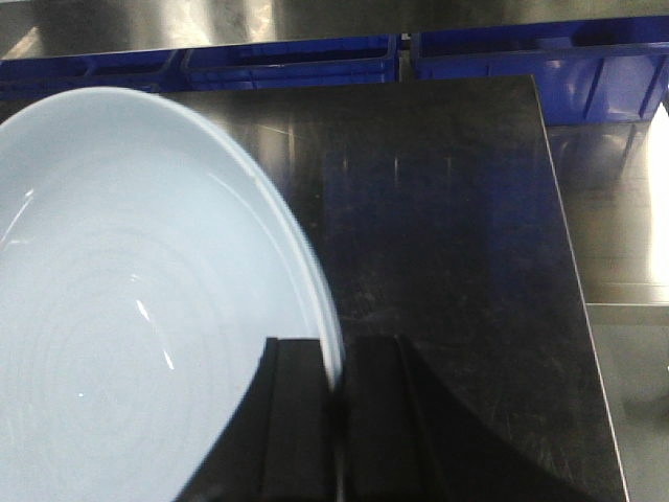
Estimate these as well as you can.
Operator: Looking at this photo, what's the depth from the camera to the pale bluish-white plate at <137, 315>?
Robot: 0.156 m
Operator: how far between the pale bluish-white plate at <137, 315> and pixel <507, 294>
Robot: 0.237 m
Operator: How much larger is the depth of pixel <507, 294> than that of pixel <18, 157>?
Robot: 0.164 m
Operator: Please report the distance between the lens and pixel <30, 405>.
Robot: 0.164 m
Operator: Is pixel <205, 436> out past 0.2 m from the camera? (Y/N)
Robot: N
